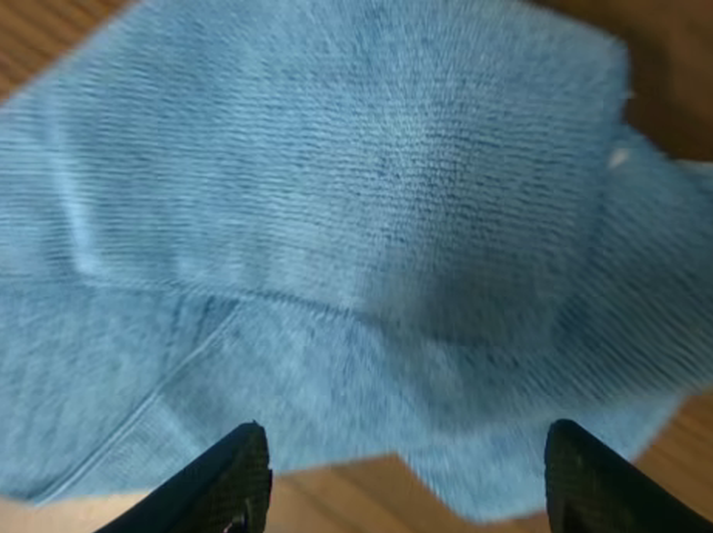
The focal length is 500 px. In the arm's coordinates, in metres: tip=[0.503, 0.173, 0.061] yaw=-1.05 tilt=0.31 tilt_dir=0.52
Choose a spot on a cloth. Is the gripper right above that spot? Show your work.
Cloth: at (317, 221)
Where the gripper would land: (400, 362)
Offset right in the image: about -0.025 m
Offset up in the image: about 0.044 m
Image right, in the arm's axes = (cos(yaw), sin(yaw)) = (cos(-1.05), sin(-1.05)) = (0.498, -0.867)
Image up, in the arm's axes = (-sin(yaw), cos(yaw)) = (0.867, 0.498)
Move = offset right * image right + offset up * image up = -0.025 * (0.498, -0.867) + 0.044 * (0.867, 0.498) = (0.026, 0.044) m
New position = tip + move = (0.503, 0.173) + (0.026, 0.044) = (0.529, 0.217) m
Length of the move = sqrt(0.026^2 + 0.044^2) = 0.051 m
Lined up (within 0.02 m)? 0.051 >= 0.02, so no
